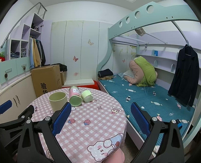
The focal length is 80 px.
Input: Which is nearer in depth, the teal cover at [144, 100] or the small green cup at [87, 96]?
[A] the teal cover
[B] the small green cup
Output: B
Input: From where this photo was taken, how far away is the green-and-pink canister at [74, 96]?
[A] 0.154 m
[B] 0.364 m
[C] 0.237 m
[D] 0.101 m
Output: B
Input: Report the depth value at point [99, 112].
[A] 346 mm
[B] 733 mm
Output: A
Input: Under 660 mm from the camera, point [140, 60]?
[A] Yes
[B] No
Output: B
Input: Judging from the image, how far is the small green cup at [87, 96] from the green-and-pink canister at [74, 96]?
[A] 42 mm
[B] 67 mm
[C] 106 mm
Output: B
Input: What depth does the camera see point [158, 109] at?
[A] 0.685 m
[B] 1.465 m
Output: A
